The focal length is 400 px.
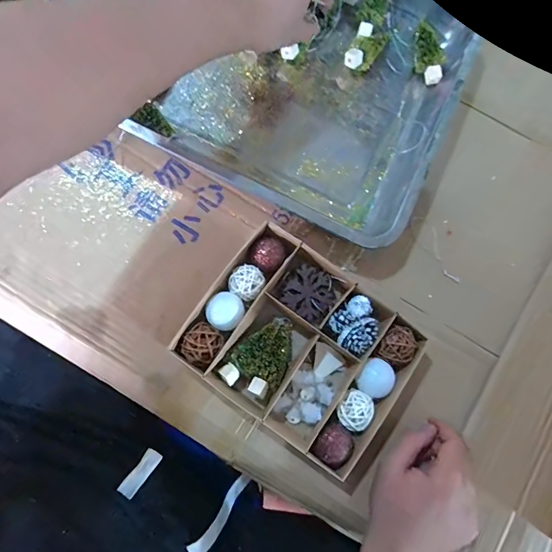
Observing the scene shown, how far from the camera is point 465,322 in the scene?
44.3cm

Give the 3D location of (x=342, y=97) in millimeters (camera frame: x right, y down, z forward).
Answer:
(81, -219, 487)

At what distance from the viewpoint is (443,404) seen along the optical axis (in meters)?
0.424

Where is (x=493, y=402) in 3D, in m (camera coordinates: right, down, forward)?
(0.232, 0.134, 0.423)

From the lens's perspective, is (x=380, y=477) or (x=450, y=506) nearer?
(x=450, y=506)

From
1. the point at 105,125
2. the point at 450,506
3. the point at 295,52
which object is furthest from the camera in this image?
the point at 295,52

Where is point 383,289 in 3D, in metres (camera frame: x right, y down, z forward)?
(0.121, 0.015, 0.448)

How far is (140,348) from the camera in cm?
41.8

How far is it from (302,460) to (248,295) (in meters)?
0.180

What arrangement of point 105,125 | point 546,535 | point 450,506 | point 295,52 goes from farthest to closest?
point 295,52
point 546,535
point 450,506
point 105,125

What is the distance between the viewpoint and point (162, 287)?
43.1 centimetres

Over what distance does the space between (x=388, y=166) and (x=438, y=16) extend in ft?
0.663

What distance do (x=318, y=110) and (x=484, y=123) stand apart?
0.206 meters

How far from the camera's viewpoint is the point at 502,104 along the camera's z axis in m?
0.494

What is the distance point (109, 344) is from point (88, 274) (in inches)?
3.14

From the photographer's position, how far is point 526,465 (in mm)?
399

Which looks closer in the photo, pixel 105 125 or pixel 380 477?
pixel 105 125

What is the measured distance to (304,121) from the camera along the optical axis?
1.560 ft

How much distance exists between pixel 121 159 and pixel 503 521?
548 millimetres

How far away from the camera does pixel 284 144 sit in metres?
0.470

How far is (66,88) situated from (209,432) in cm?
32.5

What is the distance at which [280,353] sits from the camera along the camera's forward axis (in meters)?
0.404
